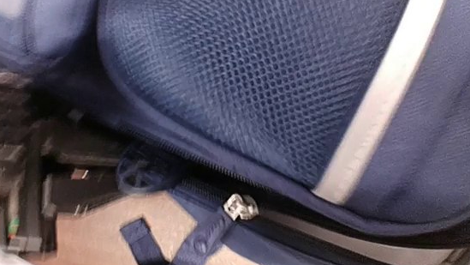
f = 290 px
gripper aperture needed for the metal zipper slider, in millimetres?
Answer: 14 mm
